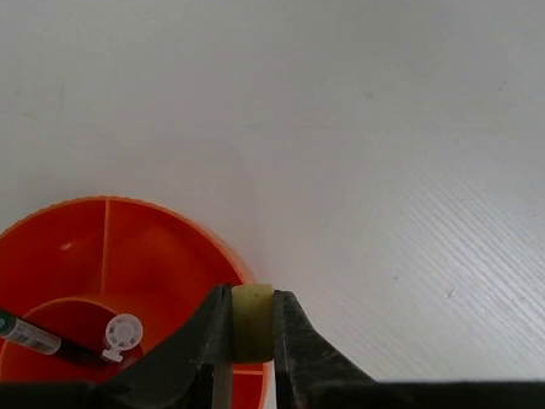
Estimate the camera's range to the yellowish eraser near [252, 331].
I'd estimate 13.3 cm.
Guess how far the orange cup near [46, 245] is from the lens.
I'd say 23.6 cm.
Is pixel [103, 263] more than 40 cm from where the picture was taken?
No
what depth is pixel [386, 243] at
Somewhere near 29.4 cm.
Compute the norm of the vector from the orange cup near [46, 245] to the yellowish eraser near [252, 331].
Around 14.8 cm.
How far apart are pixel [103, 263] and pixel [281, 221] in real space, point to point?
About 12.1 cm, straight-line.
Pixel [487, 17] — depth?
30.7 cm from the camera.
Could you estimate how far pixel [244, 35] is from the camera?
Somewhere near 31.6 cm.
